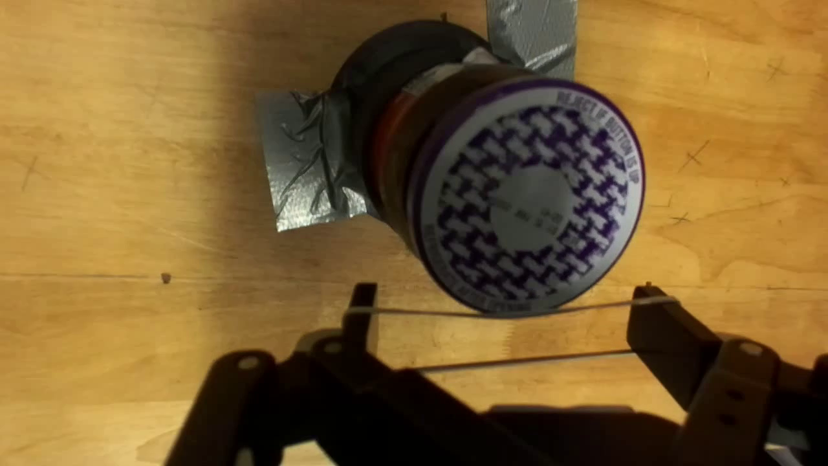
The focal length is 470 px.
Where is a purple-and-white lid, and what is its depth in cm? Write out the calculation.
Position in the image: (527, 178)
Opposite edges: (407, 194), (643, 194)
Size in pixels = 643 - 407 = 236 px
True size ≈ 6.4 cm
Depth = focal length * true size / size in pixels = 470 * 6.4 / 236 = 12.7 cm
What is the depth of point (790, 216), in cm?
32.1
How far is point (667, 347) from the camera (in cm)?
13.7
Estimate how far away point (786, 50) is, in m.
0.27
